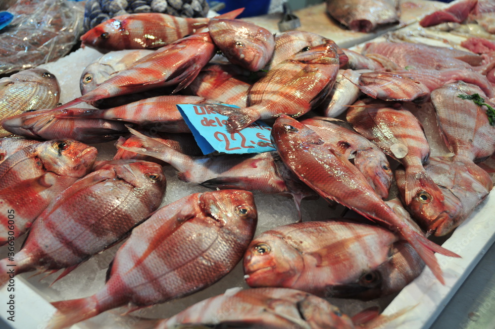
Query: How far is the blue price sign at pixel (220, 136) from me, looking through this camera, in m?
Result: 0.552 m from the camera.
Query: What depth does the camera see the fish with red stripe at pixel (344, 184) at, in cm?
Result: That's 50.1 cm.
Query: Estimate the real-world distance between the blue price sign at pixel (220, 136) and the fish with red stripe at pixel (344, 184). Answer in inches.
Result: roughly 6.9 in
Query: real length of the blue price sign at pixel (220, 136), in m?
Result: Approximately 0.143 m.
